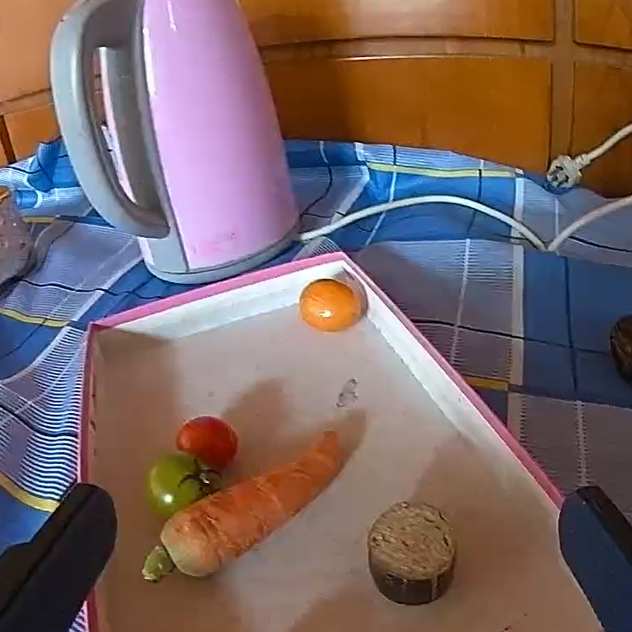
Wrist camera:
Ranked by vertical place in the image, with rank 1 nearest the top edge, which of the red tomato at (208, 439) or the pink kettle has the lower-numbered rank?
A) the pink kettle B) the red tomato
A) the pink kettle
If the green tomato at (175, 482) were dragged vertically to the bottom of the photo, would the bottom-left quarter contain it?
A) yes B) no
A) yes
